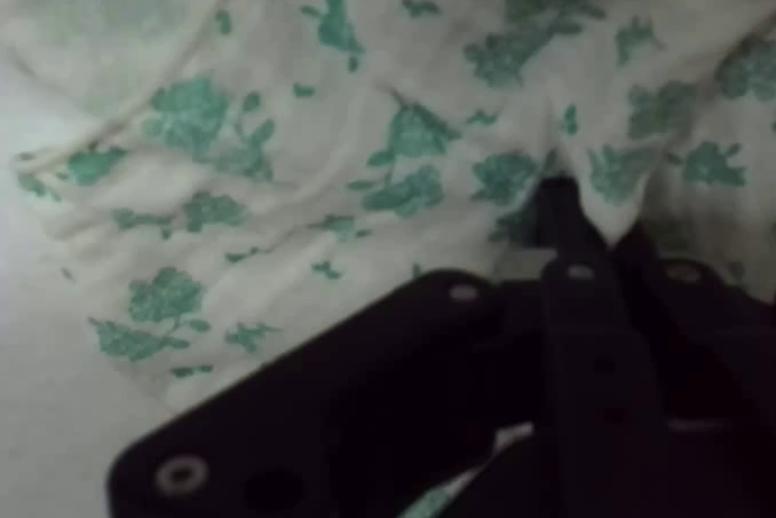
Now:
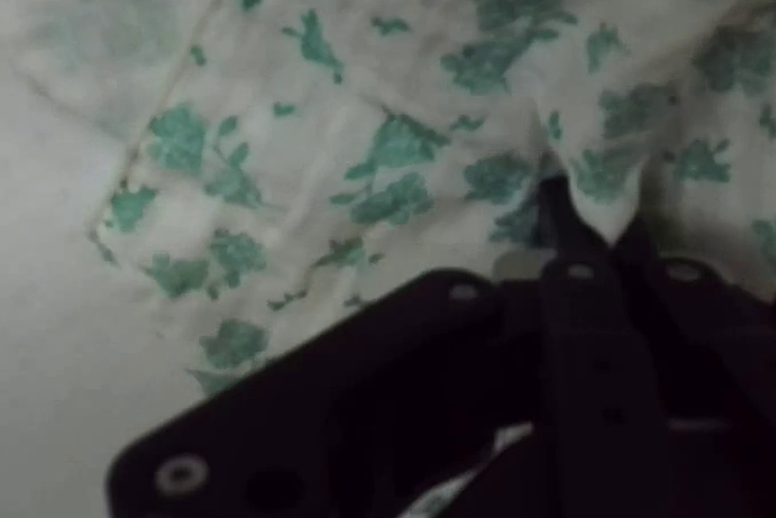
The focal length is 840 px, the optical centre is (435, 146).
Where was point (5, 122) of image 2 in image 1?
hidden
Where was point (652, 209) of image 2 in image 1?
moved
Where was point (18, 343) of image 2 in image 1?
out of view
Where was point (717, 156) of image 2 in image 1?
moved
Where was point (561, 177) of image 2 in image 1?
moved
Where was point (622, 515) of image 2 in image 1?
on the gripper
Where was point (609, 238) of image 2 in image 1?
on the gripper
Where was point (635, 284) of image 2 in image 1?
on the gripper
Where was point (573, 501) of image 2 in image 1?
on the gripper
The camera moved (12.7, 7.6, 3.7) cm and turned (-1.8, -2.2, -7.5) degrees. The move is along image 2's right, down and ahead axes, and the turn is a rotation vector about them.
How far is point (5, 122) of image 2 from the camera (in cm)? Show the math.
In image 1: hidden, so can't triangulate
Depth by eye ≈ 17.3 cm
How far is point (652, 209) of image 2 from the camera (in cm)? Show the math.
In image 1: it moved, so can't triangulate
Depth by eye ≈ 15.9 cm
